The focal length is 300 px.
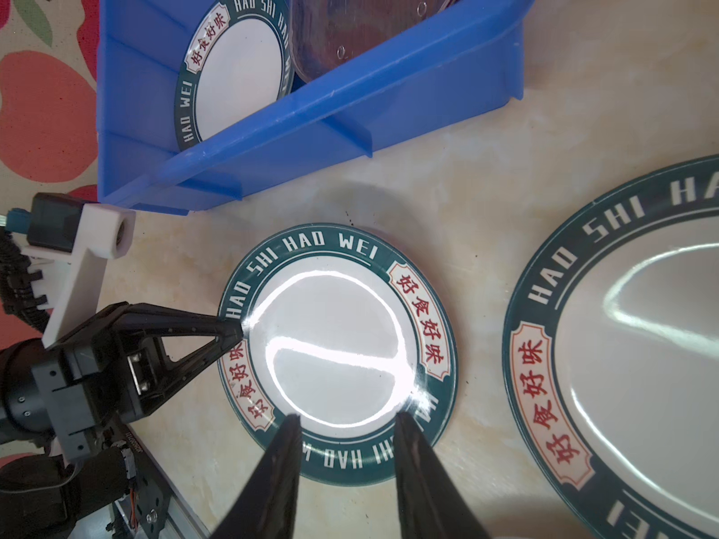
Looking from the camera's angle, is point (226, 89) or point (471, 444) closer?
point (471, 444)

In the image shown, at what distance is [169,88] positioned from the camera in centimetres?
33.0

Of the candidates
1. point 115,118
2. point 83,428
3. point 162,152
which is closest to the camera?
point 83,428

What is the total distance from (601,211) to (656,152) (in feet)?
0.132

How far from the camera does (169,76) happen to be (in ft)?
1.087

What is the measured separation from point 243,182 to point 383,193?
12.6 cm

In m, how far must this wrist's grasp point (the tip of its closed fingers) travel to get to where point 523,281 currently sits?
0.128

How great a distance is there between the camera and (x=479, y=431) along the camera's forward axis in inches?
7.75

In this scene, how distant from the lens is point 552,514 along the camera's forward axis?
17.9 centimetres

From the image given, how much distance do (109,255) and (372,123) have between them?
18.5 centimetres

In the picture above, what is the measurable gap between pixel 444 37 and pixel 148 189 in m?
0.234

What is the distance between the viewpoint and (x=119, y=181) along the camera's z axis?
283 mm

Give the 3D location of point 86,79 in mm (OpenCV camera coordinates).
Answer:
(-475, -309, 490)

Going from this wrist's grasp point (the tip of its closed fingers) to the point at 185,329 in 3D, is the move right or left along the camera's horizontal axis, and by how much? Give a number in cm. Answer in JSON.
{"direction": "left", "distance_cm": 12.0}

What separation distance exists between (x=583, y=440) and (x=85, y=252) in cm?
29.8

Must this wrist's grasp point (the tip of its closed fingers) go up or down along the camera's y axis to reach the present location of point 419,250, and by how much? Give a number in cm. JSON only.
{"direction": "up", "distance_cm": 5.9}

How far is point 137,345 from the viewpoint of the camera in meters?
0.197

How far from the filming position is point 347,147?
0.214 metres

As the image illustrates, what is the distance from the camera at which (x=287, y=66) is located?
25.8 cm

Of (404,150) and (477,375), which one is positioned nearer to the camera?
(477,375)

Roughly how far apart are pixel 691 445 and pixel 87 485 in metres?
0.561

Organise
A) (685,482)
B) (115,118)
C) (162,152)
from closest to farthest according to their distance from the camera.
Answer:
(685,482) → (115,118) → (162,152)

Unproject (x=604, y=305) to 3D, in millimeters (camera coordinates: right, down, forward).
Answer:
(127, 17, 165)

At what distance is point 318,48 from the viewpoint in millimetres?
233

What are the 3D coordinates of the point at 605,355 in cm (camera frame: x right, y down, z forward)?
(12.7, 4.2, 16.4)

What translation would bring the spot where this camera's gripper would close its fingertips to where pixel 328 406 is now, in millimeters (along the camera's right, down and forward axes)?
(-19, 53, 141)
